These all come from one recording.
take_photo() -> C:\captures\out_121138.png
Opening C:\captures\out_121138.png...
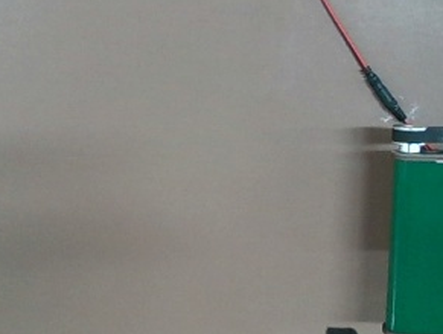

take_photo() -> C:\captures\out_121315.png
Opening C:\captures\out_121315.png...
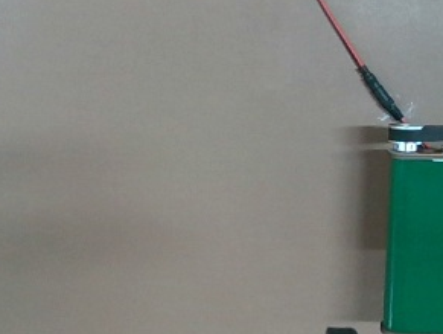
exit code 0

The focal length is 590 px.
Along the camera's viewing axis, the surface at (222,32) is 53.5cm out.
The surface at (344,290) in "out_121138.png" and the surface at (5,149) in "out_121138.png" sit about 35.3cm from each other.
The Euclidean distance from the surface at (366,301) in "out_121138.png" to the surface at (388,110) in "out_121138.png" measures 18.5cm.
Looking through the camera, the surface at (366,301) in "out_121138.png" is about 58.5cm away.
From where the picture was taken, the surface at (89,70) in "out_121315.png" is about 54.1cm away.
